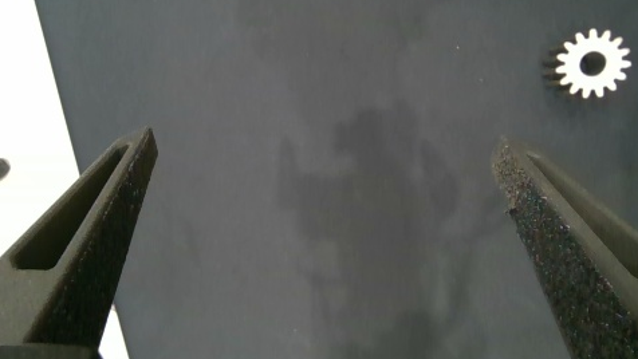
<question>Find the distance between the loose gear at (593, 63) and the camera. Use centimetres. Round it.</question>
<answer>29 centimetres</answer>
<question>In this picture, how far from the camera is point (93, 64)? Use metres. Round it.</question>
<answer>0.35 metres</answer>
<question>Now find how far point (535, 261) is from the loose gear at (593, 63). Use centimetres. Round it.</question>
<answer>24 centimetres</answer>
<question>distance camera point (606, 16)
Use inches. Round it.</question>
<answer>12 inches</answer>
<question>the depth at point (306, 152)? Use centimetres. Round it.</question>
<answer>34 centimetres</answer>
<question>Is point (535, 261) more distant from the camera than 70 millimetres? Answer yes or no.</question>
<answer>yes</answer>
